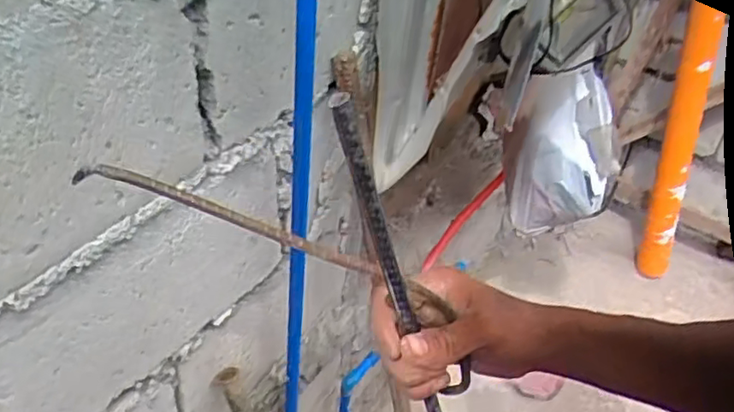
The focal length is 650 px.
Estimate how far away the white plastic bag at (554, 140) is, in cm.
116.6
